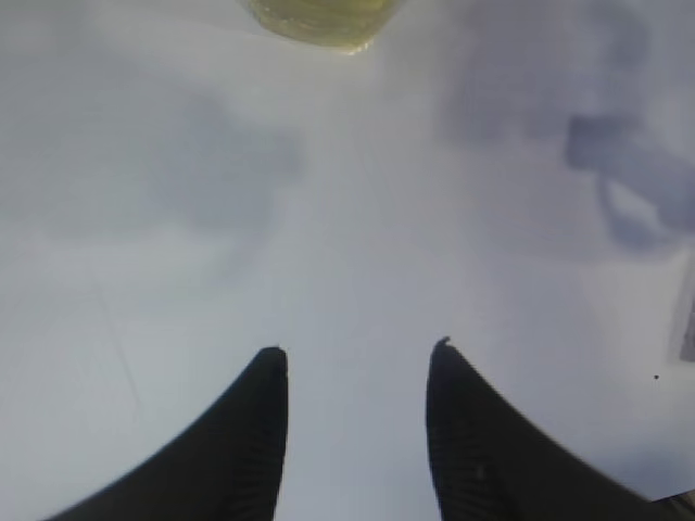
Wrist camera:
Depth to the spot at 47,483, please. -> It's 25.3 centimetres away.
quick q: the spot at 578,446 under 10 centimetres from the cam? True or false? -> False
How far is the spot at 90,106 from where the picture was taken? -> 23.1 centimetres, roughly.
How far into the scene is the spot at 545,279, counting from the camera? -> Around 26.4 centimetres.
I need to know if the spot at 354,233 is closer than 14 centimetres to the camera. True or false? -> False
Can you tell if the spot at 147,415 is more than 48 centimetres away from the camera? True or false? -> False
